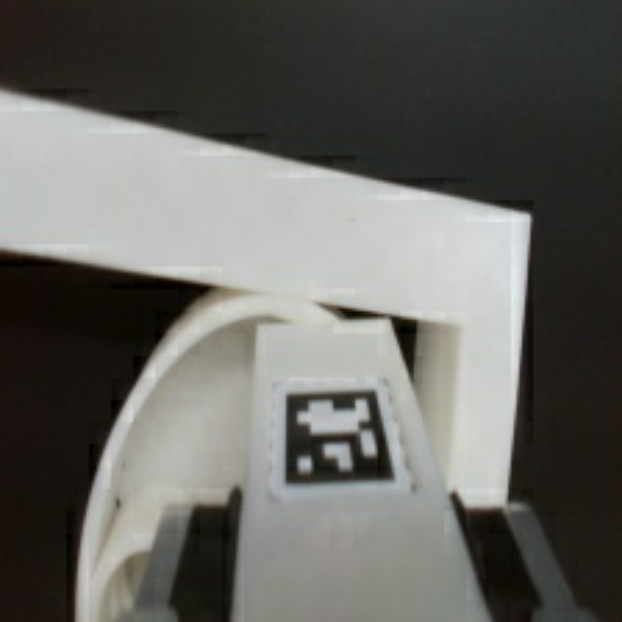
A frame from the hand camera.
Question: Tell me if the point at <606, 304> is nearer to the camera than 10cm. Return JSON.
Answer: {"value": false}

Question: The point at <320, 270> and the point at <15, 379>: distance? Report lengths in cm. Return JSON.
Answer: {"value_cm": 9.7}

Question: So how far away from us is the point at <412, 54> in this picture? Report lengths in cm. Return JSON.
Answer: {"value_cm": 14.8}

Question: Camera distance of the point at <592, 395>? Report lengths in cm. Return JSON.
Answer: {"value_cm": 17.3}

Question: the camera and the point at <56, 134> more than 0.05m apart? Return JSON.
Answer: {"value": true}

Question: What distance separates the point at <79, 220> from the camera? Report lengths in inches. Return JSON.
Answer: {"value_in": 4.2}

